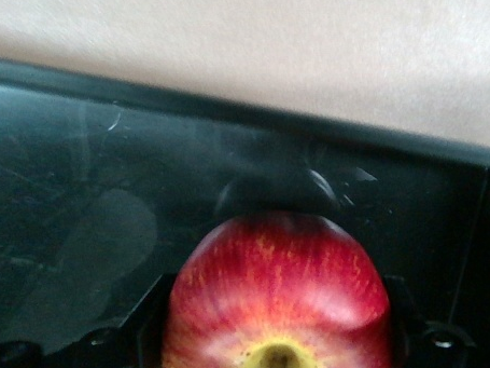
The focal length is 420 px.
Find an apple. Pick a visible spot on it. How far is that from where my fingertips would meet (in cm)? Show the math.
Where the fingertips would meet: at (282, 305), depth: about 16.4 cm
Apple: at (278, 316), depth: about 11.5 cm
Forward = object depth - fingertip depth = 11.5 - 16.4 = -4.9 cm
Right of the fingertips: about 0.2 cm
Down from the fingertips: about -1.5 cm
Straight-line distance = sqrt(forward^2 + right^2 + down^2) = sqrt((-4.9)^2 + 0.2^2 + (-1.5)^2) = 5.1 cm
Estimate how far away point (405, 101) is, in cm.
18.2
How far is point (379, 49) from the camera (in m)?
0.178
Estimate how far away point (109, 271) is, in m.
0.184
